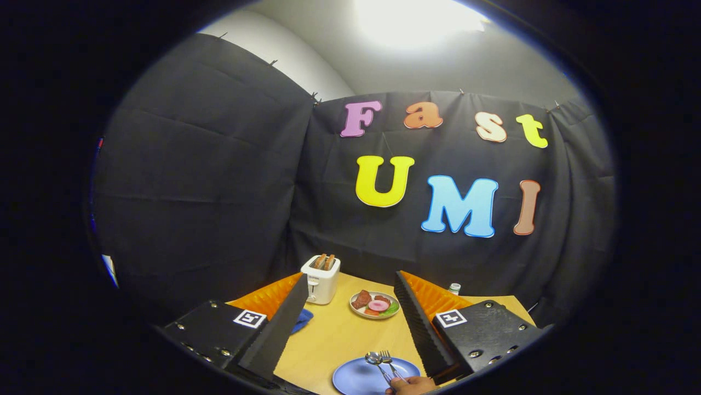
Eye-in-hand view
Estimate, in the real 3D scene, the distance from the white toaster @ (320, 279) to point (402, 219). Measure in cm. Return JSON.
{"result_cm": 52.0}

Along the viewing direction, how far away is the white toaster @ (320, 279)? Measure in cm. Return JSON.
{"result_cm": 55.7}

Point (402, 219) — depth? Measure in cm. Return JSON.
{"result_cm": 87.5}

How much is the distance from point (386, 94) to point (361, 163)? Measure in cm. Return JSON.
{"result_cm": 64.8}

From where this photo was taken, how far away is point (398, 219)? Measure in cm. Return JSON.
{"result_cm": 88.3}

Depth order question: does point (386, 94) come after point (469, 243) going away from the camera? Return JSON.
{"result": true}

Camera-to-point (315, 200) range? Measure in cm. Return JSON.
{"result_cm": 114.1}

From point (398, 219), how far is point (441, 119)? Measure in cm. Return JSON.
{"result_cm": 70.6}

